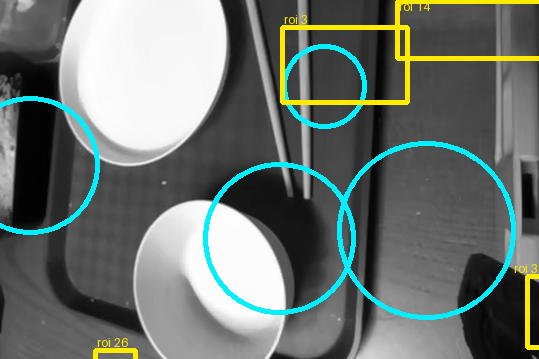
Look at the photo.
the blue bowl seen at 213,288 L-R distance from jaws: Left: 0.7 centimetres.
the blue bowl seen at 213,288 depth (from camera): 35.2 centimetres.
